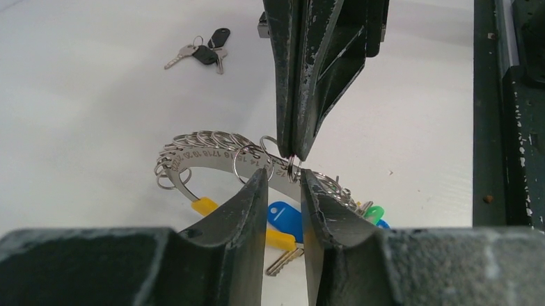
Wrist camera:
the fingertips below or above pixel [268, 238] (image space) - Above
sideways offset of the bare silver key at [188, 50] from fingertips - Left 12.6 cm
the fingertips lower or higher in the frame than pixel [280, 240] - Higher
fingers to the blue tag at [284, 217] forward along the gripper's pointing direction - 2.1 cm
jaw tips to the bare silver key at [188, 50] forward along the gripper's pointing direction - 25.8 cm
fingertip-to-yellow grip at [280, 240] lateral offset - Left 0.4 cm
